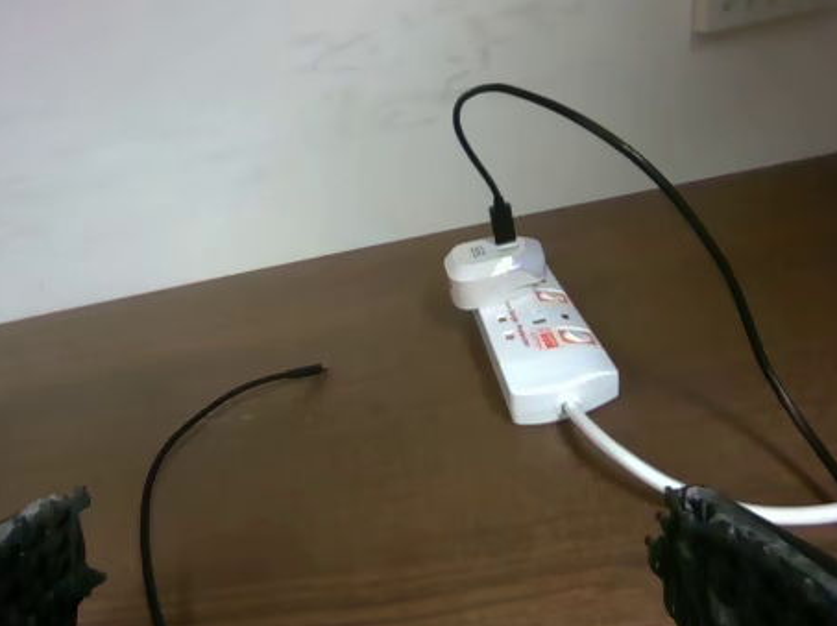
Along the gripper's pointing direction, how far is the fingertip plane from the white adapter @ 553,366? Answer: about 23.1cm
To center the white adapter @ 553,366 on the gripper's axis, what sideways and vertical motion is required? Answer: 10.2cm to the right, then 10.1cm down
